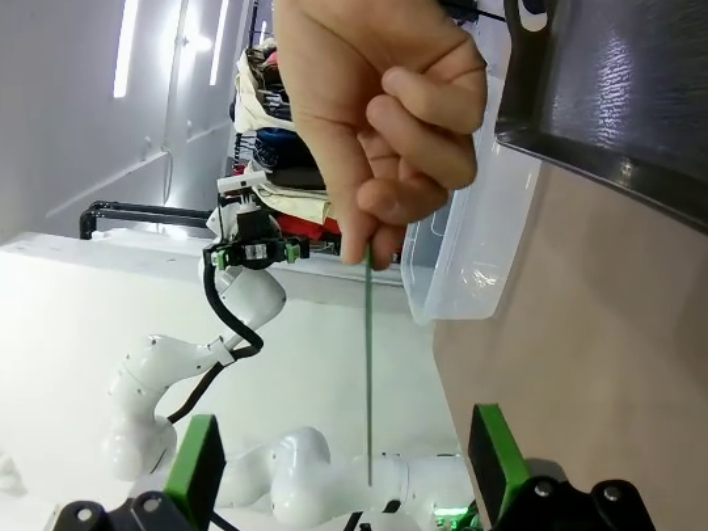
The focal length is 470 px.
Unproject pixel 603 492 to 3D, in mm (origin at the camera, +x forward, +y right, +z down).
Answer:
(91, 59, 52)

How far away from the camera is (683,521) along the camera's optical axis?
0.21m

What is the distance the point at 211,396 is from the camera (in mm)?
2028

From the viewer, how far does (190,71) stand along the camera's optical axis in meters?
4.06

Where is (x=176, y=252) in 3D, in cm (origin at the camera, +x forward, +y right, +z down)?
(202.1, -79.7, -6.4)

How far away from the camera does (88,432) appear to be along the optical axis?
6.960 feet

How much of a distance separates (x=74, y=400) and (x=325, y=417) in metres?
1.30

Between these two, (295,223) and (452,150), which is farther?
(295,223)

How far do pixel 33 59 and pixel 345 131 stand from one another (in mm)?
2329

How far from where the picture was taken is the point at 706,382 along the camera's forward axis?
231mm

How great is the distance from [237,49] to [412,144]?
246.32 inches

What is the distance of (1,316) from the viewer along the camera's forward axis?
1.85m

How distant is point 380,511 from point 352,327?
1.12 meters

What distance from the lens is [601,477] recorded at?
12.41 inches

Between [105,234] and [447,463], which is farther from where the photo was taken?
[105,234]

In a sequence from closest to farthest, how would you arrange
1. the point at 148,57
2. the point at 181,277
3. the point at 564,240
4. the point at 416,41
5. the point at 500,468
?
the point at 500,468 < the point at 416,41 < the point at 564,240 < the point at 181,277 < the point at 148,57

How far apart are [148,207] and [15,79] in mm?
921

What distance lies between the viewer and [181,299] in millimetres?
1834

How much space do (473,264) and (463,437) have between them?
0.849ft

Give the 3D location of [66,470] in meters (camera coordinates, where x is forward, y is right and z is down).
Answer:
(2.254, -1.711, 1.204)

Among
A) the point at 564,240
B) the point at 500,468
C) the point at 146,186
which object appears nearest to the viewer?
the point at 500,468

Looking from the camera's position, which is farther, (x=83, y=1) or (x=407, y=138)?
(x=83, y=1)

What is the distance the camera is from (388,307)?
1880 mm
